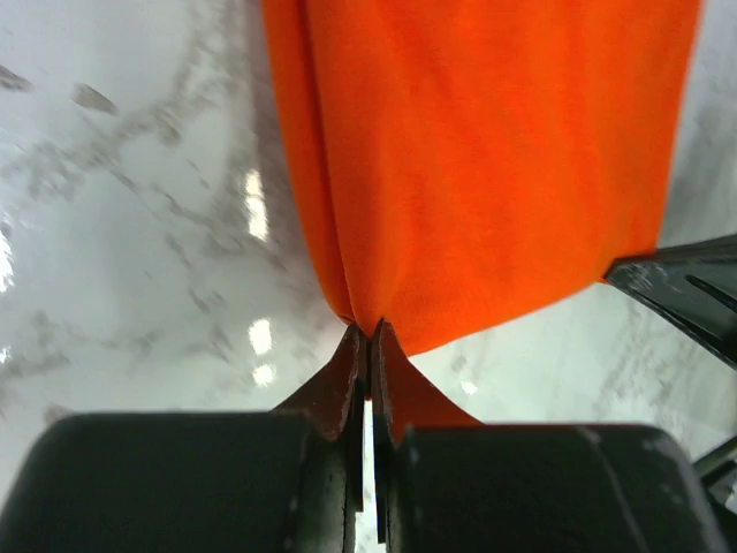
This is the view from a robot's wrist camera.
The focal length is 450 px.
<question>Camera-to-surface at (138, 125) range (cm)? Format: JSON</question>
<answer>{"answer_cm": 11.8}</answer>
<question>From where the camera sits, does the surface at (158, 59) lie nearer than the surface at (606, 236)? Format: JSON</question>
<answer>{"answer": true}</answer>
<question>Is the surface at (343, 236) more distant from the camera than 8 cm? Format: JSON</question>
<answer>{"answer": true}</answer>
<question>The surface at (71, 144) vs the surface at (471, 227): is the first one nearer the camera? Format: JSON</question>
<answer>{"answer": true}</answer>
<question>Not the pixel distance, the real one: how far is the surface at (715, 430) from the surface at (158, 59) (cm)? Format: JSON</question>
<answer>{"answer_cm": 57.9}</answer>
